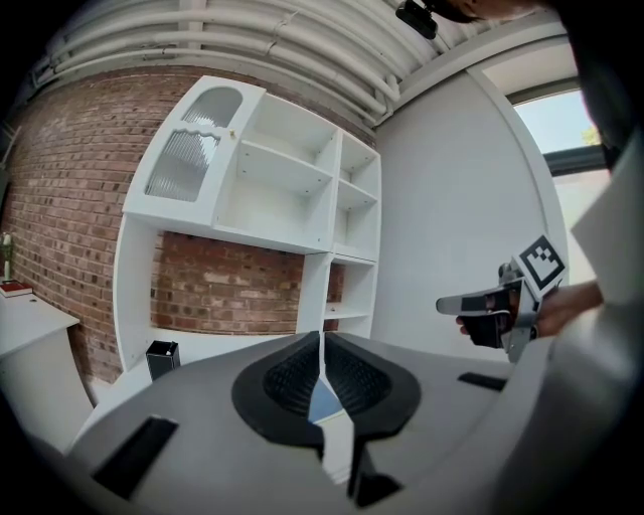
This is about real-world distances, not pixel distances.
- Euclidean distance the spot at (423, 235) to the spot at (438, 206): 21 cm.
- depth of the spot at (323, 194): 67 cm.
- nearest pick (the spot at (399, 177), the spot at (353, 342)): The spot at (353, 342).
- the spot at (225, 152) depth from viewpoint: 38 cm.
- the spot at (423, 235) z distance from camera: 85 cm.
